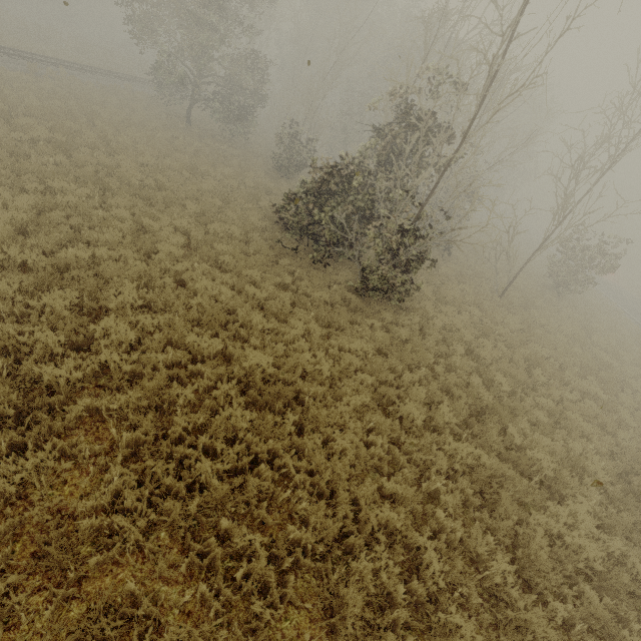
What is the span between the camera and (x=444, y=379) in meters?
8.50

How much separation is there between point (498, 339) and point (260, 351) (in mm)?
10008

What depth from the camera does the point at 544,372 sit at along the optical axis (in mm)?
11164

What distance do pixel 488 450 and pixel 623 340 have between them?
16376mm

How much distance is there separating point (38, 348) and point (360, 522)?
18.9 ft

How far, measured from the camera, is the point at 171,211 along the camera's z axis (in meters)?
11.2

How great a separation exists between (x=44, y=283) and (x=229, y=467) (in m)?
5.38

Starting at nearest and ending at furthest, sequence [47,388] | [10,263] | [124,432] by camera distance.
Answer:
[124,432] < [47,388] < [10,263]

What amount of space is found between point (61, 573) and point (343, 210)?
1033 cm

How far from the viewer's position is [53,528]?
11.7ft

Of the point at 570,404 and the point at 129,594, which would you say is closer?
the point at 129,594

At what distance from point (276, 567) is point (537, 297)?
20.7m

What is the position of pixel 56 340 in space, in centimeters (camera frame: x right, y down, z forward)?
(-435, 32, 529)

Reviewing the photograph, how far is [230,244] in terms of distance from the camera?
10359mm

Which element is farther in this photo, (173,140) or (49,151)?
(173,140)

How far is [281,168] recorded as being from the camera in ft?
67.2

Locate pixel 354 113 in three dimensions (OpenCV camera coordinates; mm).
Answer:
(2928, -18049, 27969)

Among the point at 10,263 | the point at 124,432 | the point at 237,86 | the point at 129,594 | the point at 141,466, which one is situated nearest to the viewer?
the point at 129,594

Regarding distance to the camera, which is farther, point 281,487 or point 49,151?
point 49,151

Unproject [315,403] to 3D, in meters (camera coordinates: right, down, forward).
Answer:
(-0.09, 1.56, 6.05)

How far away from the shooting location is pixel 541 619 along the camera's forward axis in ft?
14.0

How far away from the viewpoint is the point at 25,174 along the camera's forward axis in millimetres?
9633
